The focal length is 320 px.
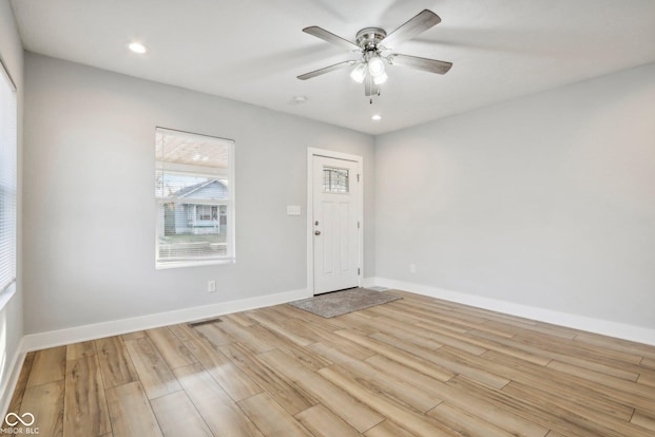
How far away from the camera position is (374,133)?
5.37 m

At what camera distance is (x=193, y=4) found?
214cm

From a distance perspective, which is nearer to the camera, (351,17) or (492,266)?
(351,17)

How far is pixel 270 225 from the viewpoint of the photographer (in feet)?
13.7

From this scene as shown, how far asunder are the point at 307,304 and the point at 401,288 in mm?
1691

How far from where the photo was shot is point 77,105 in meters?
2.94

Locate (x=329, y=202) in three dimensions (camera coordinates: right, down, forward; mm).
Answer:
(34, -249, 4846)

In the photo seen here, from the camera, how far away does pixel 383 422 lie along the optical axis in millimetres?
1799

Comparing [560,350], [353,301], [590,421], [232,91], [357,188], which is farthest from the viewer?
[357,188]

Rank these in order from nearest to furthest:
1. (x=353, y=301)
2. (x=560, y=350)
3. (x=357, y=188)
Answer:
(x=560, y=350), (x=353, y=301), (x=357, y=188)

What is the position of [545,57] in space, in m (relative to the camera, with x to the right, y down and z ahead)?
(1.93, -1.42, 2.81)

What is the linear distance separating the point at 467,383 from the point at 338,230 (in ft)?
9.79

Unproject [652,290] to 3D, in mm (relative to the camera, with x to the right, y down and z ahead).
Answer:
(3000, 667, 2939)

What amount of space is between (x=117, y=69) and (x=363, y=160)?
3471 millimetres

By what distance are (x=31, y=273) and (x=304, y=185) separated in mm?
2999

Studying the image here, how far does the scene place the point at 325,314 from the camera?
377cm

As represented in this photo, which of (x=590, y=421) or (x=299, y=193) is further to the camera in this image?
(x=299, y=193)

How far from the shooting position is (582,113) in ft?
10.9

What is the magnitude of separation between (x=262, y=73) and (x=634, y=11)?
9.58 ft

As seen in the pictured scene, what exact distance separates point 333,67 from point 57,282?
3.04 m

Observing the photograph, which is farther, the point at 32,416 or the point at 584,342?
the point at 584,342

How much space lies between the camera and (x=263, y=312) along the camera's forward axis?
3.84 m

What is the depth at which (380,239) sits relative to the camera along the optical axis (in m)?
5.41
